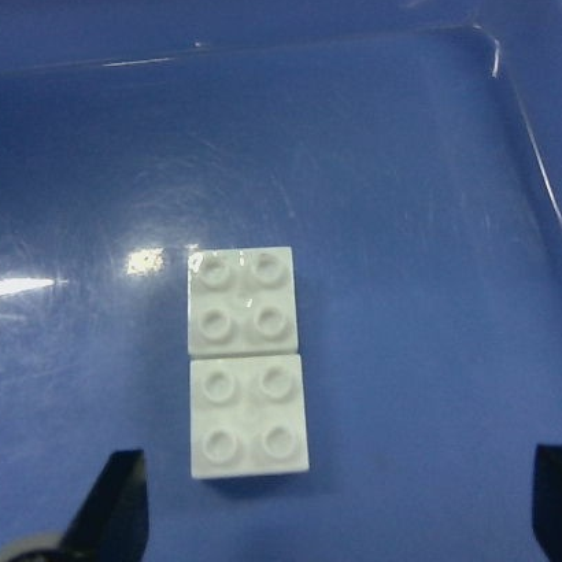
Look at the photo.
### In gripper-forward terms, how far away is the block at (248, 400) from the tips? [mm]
20

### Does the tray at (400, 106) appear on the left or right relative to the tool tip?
right

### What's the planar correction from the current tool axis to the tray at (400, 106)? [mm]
30 to the right, then 99 up

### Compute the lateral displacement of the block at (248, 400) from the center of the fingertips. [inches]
0.9 to the left

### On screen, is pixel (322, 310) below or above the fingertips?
above

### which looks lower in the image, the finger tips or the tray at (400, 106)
the finger tips

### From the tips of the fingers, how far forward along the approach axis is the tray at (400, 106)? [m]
0.089

